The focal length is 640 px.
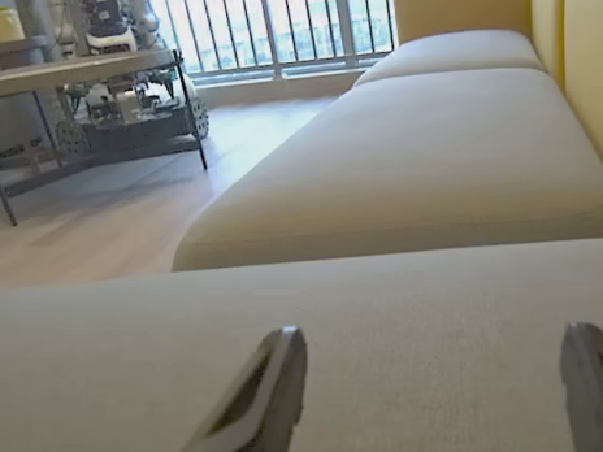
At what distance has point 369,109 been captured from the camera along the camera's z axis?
1332 mm

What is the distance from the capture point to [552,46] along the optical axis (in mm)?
1740

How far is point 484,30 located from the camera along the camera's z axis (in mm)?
2840

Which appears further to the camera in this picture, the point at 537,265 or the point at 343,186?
the point at 343,186

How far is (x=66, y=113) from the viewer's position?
3.325 meters

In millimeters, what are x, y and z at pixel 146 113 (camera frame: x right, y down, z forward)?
(-732, -536, 3369)

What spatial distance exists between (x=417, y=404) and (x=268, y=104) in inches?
156.64

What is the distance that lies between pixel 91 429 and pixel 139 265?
151.2 centimetres

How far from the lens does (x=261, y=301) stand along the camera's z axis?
48.7cm

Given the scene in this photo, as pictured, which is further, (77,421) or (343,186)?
(343,186)

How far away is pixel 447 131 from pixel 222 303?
2.150 ft

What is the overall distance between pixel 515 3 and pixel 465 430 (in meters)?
2.860

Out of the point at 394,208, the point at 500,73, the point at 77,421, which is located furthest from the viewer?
the point at 500,73

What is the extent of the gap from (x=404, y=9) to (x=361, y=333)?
291.0cm

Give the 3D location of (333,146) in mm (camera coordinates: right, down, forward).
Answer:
(54, -128, 1057)

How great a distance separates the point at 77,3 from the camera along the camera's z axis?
318.4cm

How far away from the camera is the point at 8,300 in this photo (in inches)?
24.07

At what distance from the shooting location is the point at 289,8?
4.336m

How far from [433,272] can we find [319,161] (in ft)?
1.742

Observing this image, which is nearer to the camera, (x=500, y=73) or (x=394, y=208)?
(x=394, y=208)

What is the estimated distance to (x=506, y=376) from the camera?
32.7cm

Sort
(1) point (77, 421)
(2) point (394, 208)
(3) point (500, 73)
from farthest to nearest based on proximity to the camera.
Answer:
(3) point (500, 73), (2) point (394, 208), (1) point (77, 421)

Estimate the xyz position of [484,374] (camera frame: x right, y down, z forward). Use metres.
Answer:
(0.098, 0.080, 0.331)
